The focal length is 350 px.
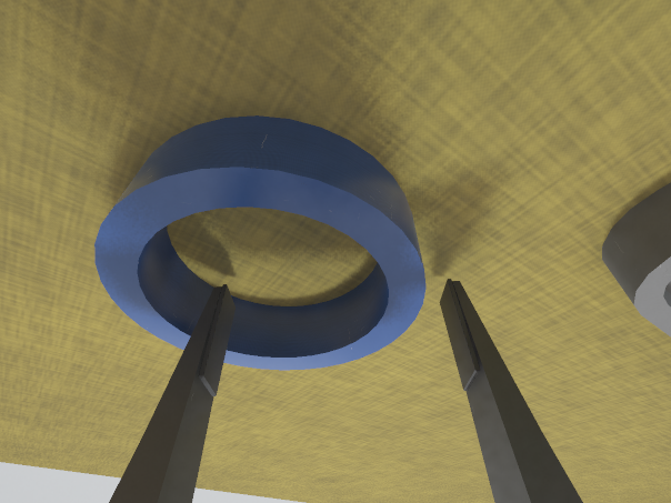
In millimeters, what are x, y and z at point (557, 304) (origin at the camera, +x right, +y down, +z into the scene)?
(95, 23, 151)

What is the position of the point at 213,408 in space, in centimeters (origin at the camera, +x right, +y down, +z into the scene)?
(-8.4, 10.9, 24.5)

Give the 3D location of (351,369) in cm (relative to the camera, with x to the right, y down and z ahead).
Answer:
(0.9, 6.6, 19.8)

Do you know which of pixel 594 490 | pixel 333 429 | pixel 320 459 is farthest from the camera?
pixel 594 490

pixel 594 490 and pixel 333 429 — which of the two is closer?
pixel 333 429

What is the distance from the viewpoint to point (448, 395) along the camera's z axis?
224 millimetres

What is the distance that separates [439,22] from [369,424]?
26.3cm

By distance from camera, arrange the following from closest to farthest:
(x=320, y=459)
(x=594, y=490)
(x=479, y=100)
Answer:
(x=479, y=100) < (x=320, y=459) < (x=594, y=490)

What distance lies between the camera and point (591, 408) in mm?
236

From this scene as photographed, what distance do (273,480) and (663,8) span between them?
0.485m

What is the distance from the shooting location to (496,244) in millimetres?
125

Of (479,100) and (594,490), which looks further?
(594,490)

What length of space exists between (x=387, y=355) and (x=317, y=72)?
14.6cm

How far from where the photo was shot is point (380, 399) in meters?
0.230

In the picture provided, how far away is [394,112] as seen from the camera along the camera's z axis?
0.295ft

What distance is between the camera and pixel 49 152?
0.327 ft

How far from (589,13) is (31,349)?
263 millimetres

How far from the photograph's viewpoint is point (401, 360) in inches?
7.47

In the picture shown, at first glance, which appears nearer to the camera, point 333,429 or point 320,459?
point 333,429

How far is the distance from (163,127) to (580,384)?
251mm

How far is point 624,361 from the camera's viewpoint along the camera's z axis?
7.39 inches

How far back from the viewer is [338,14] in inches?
2.93

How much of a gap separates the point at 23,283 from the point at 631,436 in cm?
41.0
